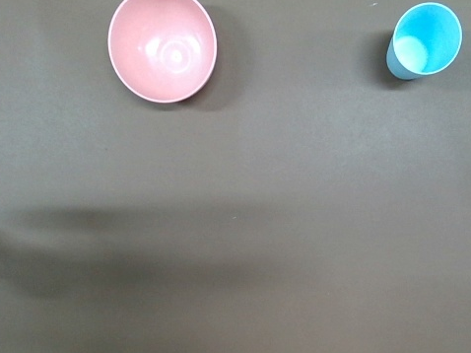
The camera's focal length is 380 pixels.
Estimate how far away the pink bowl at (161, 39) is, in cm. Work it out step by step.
True span ≈ 13.1 cm
Edge pixels: (108, 46), (216, 46)
Span in pixels = 216 - 108 = 108 px
Distance = focal length · true span / span in pixels = 380 · 13.1 / 108 = 46.1 cm
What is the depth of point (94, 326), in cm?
58.5
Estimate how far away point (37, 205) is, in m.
0.552
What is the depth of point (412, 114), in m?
0.513
